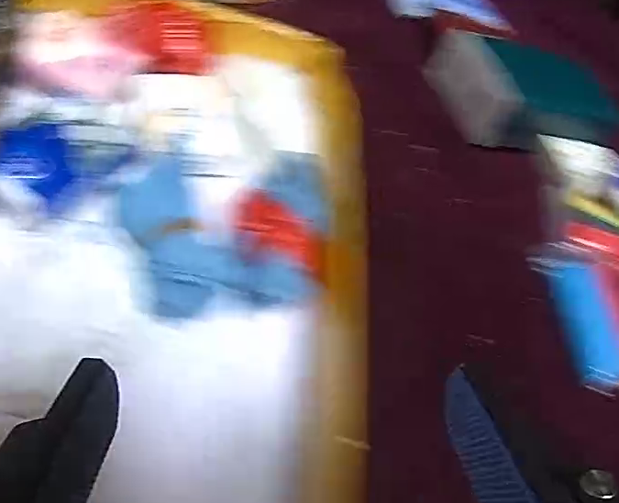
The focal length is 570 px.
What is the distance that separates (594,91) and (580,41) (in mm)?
284

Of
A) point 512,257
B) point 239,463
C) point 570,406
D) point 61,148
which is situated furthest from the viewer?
point 512,257

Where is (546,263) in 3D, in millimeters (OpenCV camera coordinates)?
(153, 9, 341)

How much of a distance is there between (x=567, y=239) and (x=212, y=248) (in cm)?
24.6

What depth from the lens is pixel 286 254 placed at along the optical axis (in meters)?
0.241

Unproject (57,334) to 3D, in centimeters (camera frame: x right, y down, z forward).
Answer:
(-10.0, 3.4, 20.8)

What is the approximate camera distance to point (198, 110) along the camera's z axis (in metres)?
0.294

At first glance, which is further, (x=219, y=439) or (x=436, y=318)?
(x=436, y=318)

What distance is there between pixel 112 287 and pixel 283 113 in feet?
0.473

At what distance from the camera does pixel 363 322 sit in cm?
26.7

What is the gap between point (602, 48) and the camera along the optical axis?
666 mm

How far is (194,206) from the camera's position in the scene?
0.235 m

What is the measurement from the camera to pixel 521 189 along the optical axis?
0.384m

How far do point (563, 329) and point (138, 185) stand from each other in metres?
0.250

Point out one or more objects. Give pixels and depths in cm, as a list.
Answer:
- yellow-rimmed tray (347, 228): 24.9 cm

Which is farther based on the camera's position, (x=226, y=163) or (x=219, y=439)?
(x=226, y=163)

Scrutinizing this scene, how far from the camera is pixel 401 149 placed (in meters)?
0.365

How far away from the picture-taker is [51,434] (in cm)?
8.2
